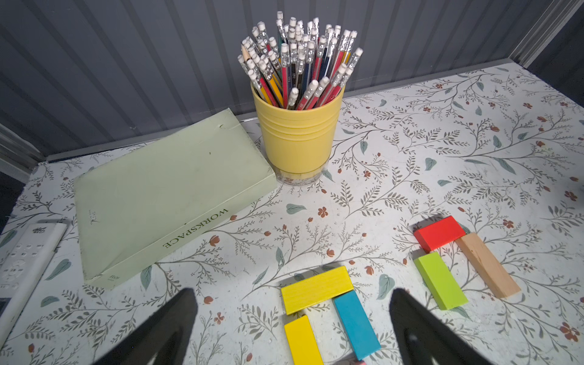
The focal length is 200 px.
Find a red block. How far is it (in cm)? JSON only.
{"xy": [445, 231], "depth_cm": 29.1}
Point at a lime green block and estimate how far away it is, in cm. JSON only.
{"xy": [449, 295], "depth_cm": 25.0}
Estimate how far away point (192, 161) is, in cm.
33.8
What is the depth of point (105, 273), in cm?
25.6
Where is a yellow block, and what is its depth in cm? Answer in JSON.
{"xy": [303, 294], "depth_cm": 25.8}
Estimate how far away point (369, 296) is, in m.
0.27
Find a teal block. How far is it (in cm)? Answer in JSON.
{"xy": [362, 336], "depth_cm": 23.3}
